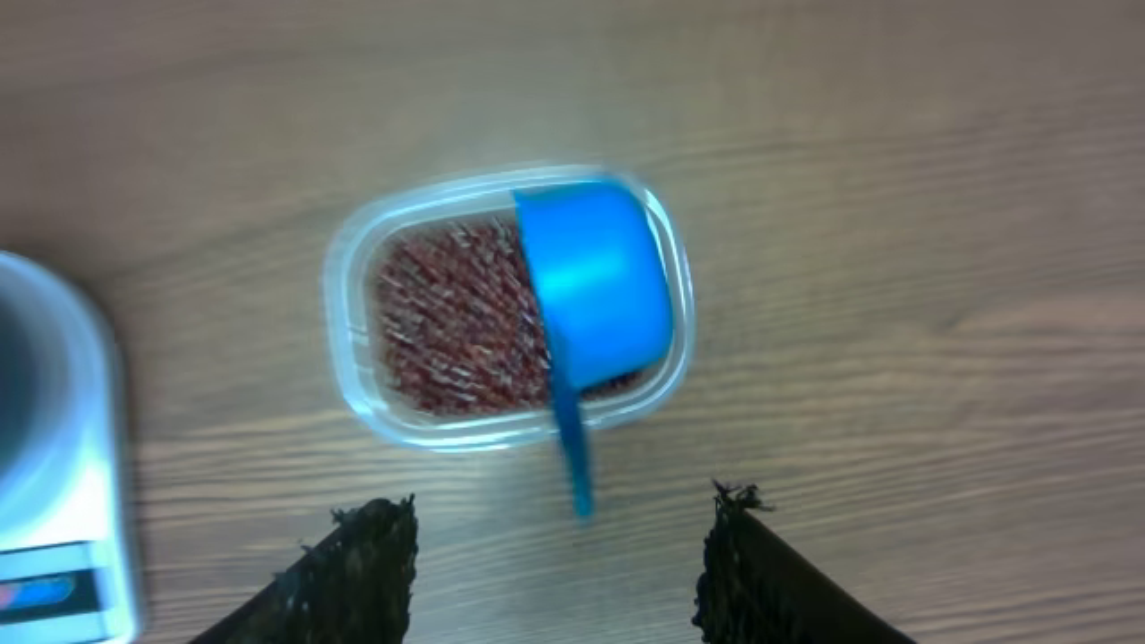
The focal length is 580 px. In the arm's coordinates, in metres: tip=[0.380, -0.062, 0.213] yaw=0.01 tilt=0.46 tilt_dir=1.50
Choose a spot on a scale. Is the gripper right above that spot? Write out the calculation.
Scale: at (68, 564)
Where the gripper would land: (555, 407)
Gap right in the image ≈ -0.253 m
Gap up in the image ≈ -0.088 m
Image right, in the arm's axes = (cos(yaw), sin(yaw)) = (cos(0.01), sin(0.01)) = (1.000, 0.010)
Image up, in the arm's axes = (-sin(yaw), cos(yaw)) = (-0.010, 1.000)
Move = gap right × image right + gap up × image up = -0.253 × (1.000, 0.010) + (-0.088) × (-0.010, 1.000) = (-0.252, -0.091) m
Goal = tip + move = (0.380, -0.062) + (-0.252, -0.091) = (0.128, -0.153) m
Distance to move = √((-0.252)² + (-0.091)²) = 0.268 m
Lined up (within 0.02 m)? 0.268 ≥ 0.02, so no
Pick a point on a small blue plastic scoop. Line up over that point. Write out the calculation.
Small blue plastic scoop: at (585, 233)
Where the gripper would land: (555, 407)
Gap right in the image ≈ 0.011 m
Gap up in the image ≈ 0.070 m
Image right, in the arm's axes = (cos(yaw), sin(yaw)) = (cos(0.01), sin(0.01)) = (1.000, 0.010)
Image up, in the arm's axes = (-sin(yaw), cos(yaw)) = (-0.010, 1.000)
Move = gap right × image right + gap up × image up = 0.011 × (1.000, 0.010) + 0.070 × (-0.010, 1.000) = (0.010, 0.070) m
Goal = tip + move = (0.380, -0.062) + (0.010, 0.070) = (0.390, 0.008) m
Distance to move = √(0.010² + 0.070²) = 0.071 m
Lined up before moving (within 0.02 m)? 0.071 ≥ 0.02, so no
